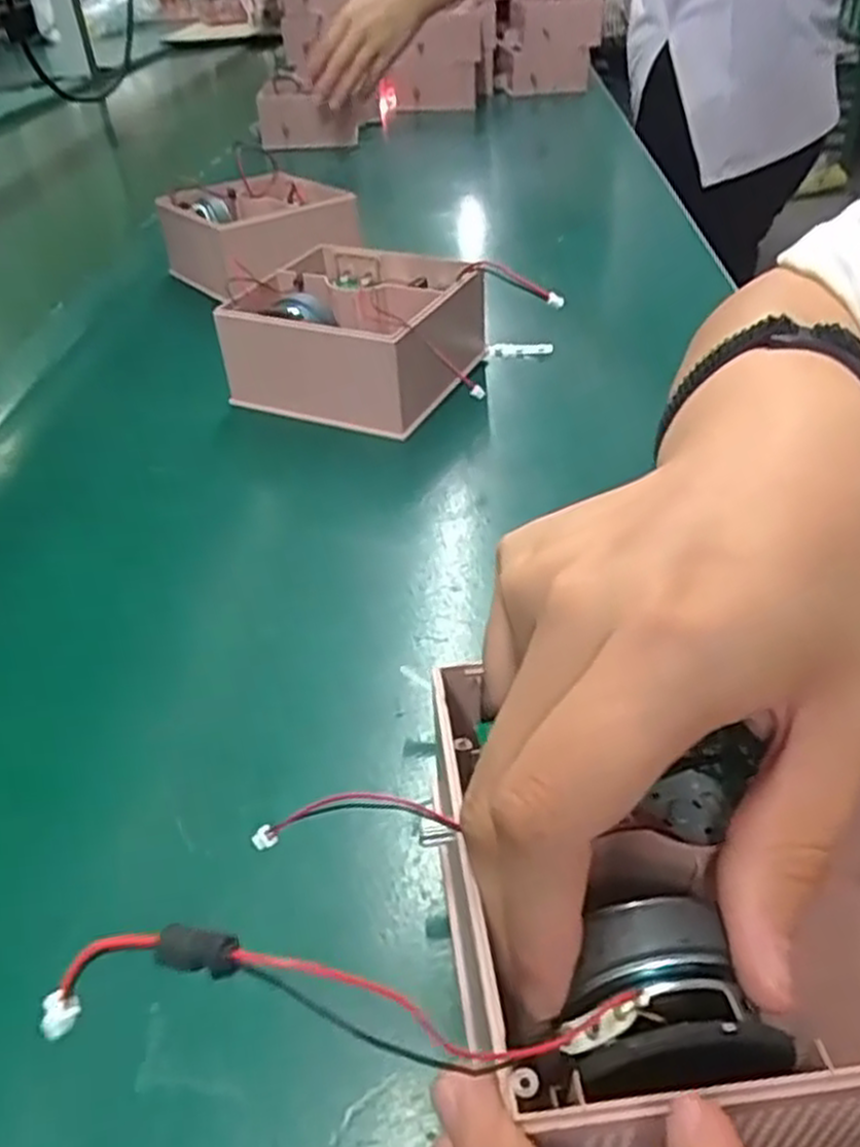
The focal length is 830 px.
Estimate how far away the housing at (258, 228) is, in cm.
57.4
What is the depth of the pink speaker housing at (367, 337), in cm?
42.4
